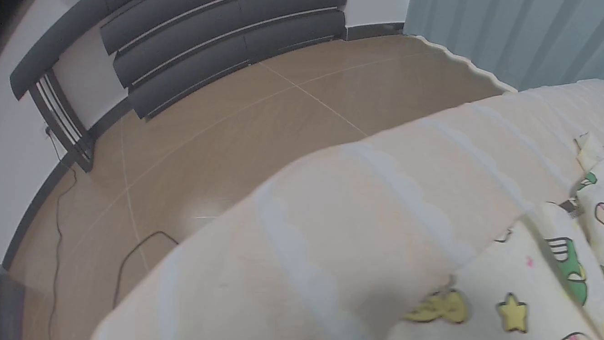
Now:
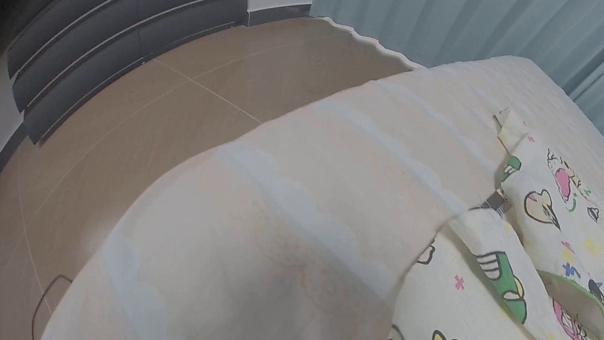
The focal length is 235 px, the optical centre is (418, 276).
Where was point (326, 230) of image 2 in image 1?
[431, 213]
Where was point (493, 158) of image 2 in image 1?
[570, 177]
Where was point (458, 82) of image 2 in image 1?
[544, 107]
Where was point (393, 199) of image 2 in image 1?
[482, 199]
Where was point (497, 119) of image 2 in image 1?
[577, 142]
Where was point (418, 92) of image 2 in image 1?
[507, 114]
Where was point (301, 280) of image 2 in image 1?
[410, 243]
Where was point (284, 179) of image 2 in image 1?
[402, 174]
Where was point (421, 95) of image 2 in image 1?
[509, 118]
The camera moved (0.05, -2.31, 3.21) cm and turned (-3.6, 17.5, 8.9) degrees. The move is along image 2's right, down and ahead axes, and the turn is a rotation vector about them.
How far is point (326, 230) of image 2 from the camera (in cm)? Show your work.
In image 1: (431, 213)
Lens distortion: small
Without the rotation = (431, 213) rotated by (3.6, -17.5, -8.9) degrees = (346, 199)
Parallax in y = 199 - 230 = -31 px
Pixels from centre = 199 - 276 = -77 px
Depth = (focal length * move down - pixels from centre * move ahead) / parallax = (235 * (-2.31) - (-77) * 3.21) / (-31) = (-542.85 - (-247.17)) / (-31) = -295.68 / (-31) = 9.5 cm
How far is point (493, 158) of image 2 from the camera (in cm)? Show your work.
In image 1: (570, 177)
Lens distortion: too large to triangulate
Depth by eye: about 19.1 cm
